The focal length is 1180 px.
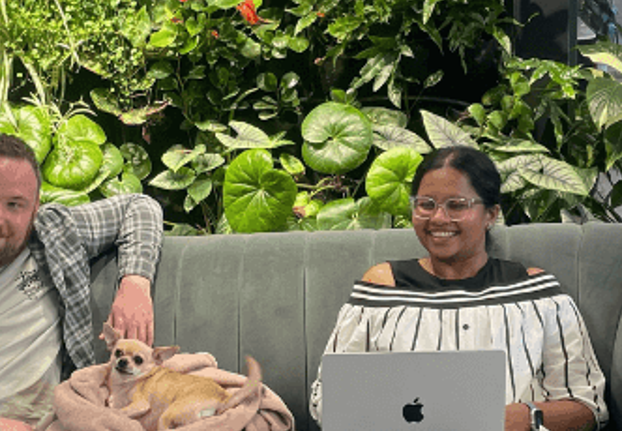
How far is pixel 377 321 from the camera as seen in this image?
2.46m

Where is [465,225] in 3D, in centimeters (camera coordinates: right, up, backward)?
(32, -2, -247)

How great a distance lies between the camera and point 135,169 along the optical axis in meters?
3.88

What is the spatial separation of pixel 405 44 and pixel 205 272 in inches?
51.1

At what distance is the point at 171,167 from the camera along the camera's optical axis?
3.75 meters

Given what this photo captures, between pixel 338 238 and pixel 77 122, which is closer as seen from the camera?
pixel 338 238

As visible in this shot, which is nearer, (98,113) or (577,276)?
(577,276)

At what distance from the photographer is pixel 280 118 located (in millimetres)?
3980

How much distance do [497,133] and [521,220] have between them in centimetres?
27

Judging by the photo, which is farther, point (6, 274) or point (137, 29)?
point (137, 29)

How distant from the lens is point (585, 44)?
13.6ft

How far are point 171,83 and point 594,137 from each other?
1347 mm

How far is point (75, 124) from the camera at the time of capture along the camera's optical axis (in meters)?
3.60

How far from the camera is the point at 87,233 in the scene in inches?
110

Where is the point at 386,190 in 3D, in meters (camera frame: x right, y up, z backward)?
(0.21, 0.07, -3.36)

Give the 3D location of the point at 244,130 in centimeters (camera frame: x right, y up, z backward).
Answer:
(-21, 27, -370)

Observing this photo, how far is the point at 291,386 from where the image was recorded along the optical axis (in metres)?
2.75

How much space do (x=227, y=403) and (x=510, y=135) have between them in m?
1.71

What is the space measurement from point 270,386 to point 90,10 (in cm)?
155

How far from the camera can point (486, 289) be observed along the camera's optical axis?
97.8 inches

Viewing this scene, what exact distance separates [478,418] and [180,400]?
2.14 ft
